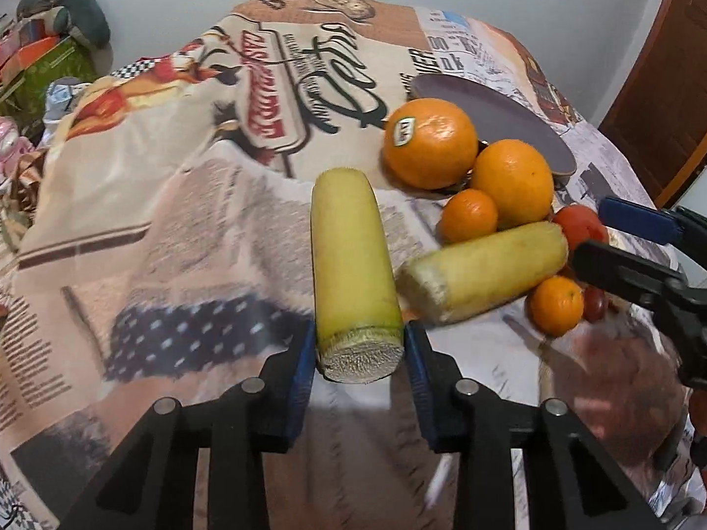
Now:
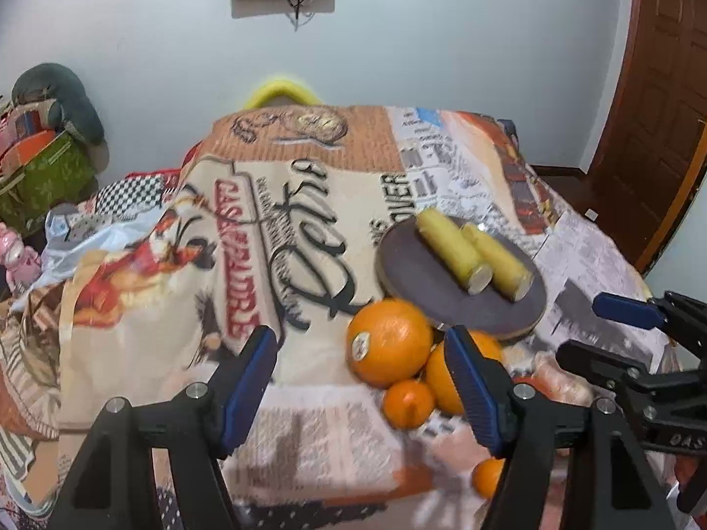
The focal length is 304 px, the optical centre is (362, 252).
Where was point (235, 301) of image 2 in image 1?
[257, 108]
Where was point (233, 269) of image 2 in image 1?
[257, 86]
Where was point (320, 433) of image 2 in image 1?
hidden
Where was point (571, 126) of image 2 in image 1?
[587, 82]
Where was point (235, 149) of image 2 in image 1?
[262, 13]
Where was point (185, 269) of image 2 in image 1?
[206, 81]
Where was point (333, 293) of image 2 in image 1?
[364, 110]
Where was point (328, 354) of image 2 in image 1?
[359, 157]
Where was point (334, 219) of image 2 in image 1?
[364, 66]
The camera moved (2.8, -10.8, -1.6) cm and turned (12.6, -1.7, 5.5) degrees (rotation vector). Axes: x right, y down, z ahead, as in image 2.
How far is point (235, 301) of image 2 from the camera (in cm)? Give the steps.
Same point in image 1: (257, 108)
Lens distortion: too large to triangulate
Estimated depth ≈ 26.8 cm
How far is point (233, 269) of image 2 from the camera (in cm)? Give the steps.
Same point in image 1: (257, 86)
Lens distortion: too large to triangulate
Estimated depth ≈ 29.2 cm
